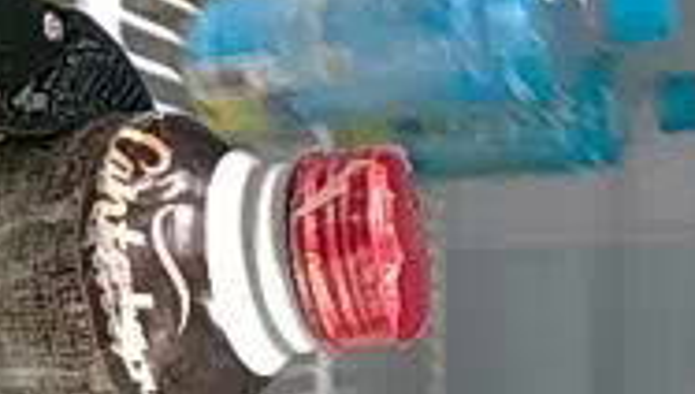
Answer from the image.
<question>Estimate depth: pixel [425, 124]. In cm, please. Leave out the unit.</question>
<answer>45.3</answer>
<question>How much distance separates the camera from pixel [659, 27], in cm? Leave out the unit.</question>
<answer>29.1</answer>
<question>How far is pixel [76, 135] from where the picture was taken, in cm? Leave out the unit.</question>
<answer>15.4</answer>
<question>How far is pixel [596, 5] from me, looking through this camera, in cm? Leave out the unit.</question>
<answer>29.8</answer>
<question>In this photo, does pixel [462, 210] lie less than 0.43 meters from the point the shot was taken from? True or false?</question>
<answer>False</answer>
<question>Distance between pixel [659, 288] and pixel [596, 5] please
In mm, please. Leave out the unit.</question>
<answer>305</answer>
